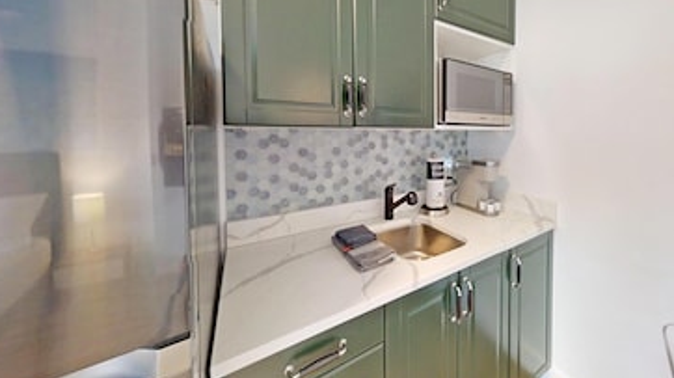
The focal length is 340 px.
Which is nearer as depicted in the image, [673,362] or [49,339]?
[49,339]

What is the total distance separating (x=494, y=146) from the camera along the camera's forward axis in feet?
5.60

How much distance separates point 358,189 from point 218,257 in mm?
649

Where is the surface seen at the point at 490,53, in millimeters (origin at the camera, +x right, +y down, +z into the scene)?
(833, -730, 1591)

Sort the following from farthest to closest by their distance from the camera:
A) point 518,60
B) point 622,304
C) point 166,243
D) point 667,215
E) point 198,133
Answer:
point 518,60 → point 622,304 → point 667,215 → point 198,133 → point 166,243

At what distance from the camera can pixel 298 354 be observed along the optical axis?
0.92 m

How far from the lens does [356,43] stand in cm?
114

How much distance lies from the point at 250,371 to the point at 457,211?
1.22 metres

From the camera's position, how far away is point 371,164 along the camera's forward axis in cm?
167

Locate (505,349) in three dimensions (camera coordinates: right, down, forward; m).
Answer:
(0.71, 0.64, 1.37)

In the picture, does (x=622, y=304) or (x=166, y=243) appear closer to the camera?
(x=166, y=243)

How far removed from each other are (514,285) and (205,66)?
1.35 m

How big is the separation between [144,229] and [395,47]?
1.00 metres

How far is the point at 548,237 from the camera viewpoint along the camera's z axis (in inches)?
57.1

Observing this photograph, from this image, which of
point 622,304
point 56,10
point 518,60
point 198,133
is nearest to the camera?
point 56,10

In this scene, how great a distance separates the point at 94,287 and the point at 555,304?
1713 mm

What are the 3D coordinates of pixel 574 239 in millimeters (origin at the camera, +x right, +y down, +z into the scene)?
(1080, 226, 1361)

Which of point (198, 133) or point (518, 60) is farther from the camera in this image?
point (518, 60)

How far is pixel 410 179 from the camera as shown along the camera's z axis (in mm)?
1799

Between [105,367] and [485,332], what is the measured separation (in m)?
1.17

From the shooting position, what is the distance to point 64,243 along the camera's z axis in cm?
50

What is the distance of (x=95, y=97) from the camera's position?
1.61 feet

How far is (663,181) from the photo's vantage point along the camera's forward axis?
3.28 ft
